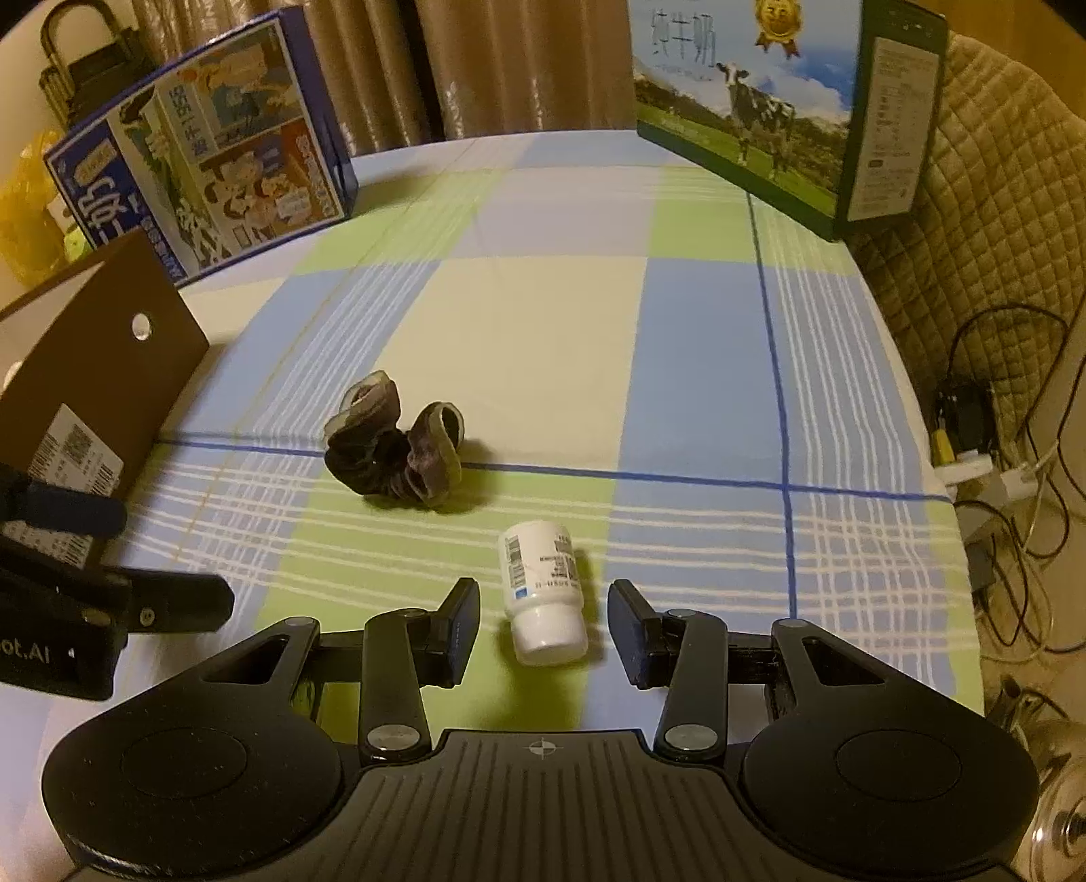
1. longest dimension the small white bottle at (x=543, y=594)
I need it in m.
0.052 metres
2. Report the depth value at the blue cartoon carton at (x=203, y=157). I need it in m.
0.314 metres
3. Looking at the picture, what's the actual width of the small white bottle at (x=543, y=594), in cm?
2.6 centimetres
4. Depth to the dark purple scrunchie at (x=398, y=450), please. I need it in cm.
20.6 centimetres
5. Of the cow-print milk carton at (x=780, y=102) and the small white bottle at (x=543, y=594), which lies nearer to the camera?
The small white bottle
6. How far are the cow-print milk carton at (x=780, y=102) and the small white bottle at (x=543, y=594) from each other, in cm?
37.0 centimetres
